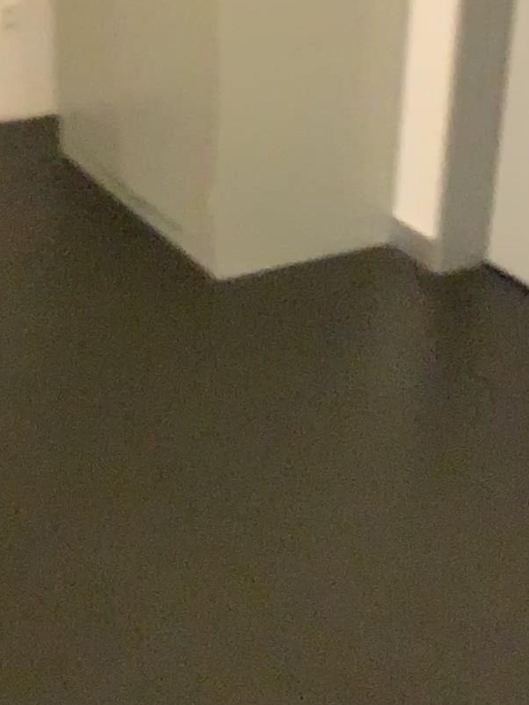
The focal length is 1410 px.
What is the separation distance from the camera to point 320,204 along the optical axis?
3.45 metres

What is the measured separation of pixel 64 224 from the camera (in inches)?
144

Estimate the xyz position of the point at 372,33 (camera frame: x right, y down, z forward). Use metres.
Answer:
(0.25, -0.75, 3.29)

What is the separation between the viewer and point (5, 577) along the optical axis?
2.35m

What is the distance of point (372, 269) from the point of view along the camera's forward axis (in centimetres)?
349

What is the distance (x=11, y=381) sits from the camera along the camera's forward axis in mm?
2914

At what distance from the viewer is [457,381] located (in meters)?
3.00

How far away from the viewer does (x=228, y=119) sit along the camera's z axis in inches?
127

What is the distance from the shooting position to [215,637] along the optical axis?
225cm

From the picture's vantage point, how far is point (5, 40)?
4255 millimetres
